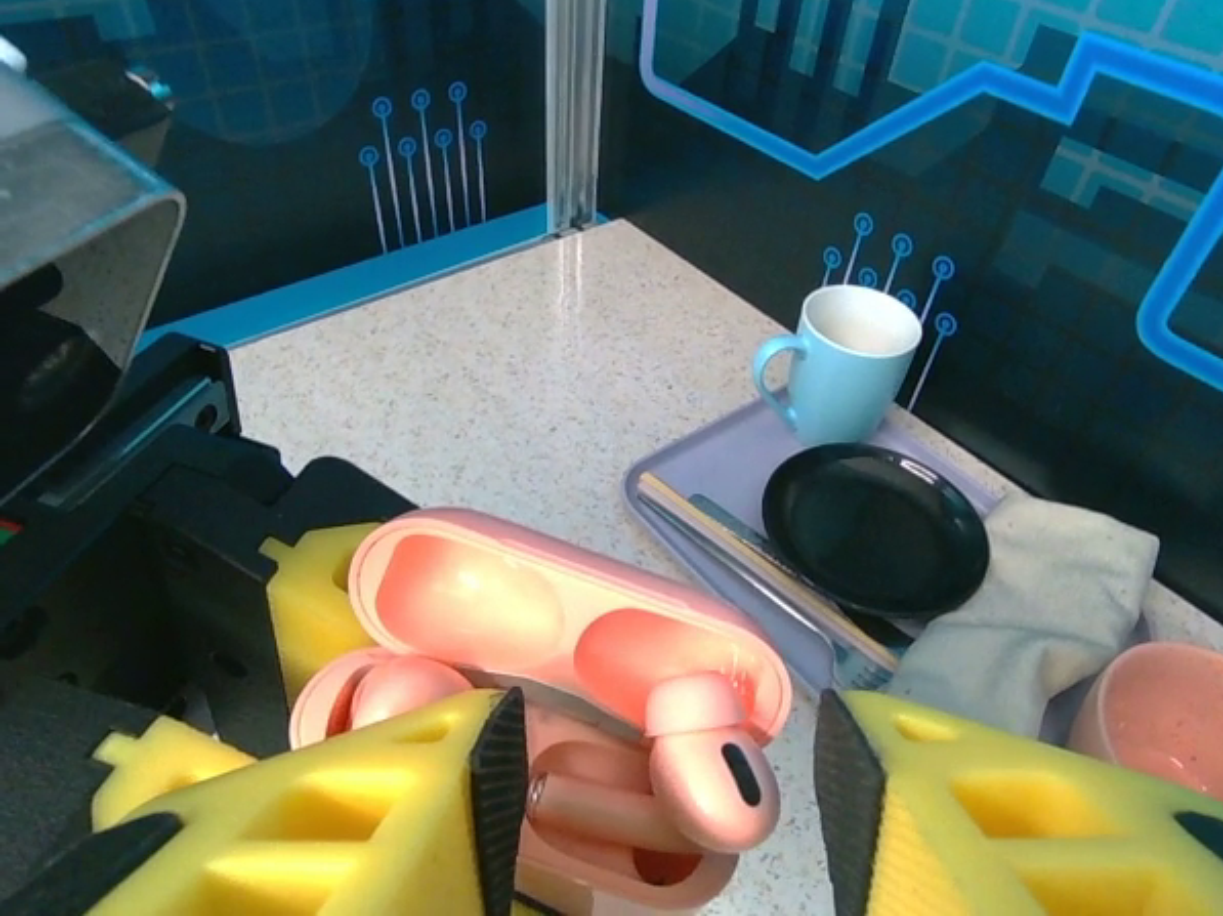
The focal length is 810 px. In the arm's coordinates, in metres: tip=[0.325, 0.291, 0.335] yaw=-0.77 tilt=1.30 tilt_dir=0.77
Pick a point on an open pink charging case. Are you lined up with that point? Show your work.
Open pink charging case: pixel (554, 628)
Where the gripper would land if lowered straight down: (667, 745)
Error right in the picture ≈ -0.015 m
Error up in the picture ≈ 0.014 m
Picture right, in the arm's axes = (cos(yaw), sin(yaw)) = (cos(-0.77), sin(-0.77)) = (0.718, -0.696)
Picture up, in the arm's axes = (-sin(yaw), cos(yaw)) = (0.696, 0.718)
Move = error right * picture right + error up * picture up = -0.015 * (0.718, -0.696) + 0.014 * (0.696, 0.718) = (-0.001, 0.020) m
New position = tip + move = (0.325, 0.291) + (-0.001, 0.020) = (0.324, 0.311) m
Length of the move = sqrt((-0.001)^2 + 0.020^2) = 0.02002 m
Lined up (within 0.02 m)? 0.02002 >= 0.02, so no
